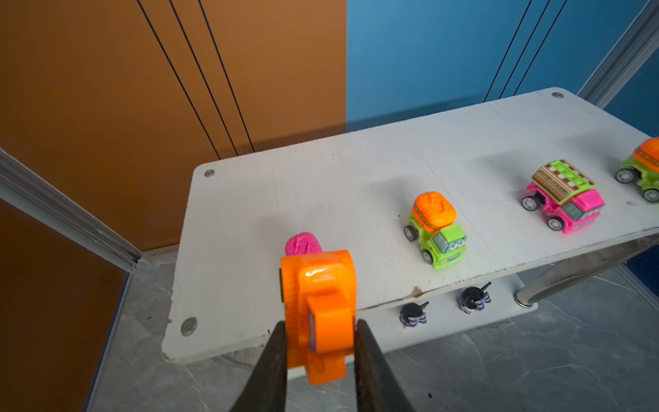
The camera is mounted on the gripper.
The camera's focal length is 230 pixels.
**Question:** Give your best guess for how wide the orange toy vehicle @ x=319, y=281 is.
**Answer:** roughly 2.6 cm

**Question:** So how far away from us is the orange toy vehicle @ x=319, y=281 in this picture?
**Answer:** roughly 8.2 cm

**Question:** So how far away from us is the pink-and-green car @ x=561, y=189 in this picture?
**Answer:** roughly 18.3 cm

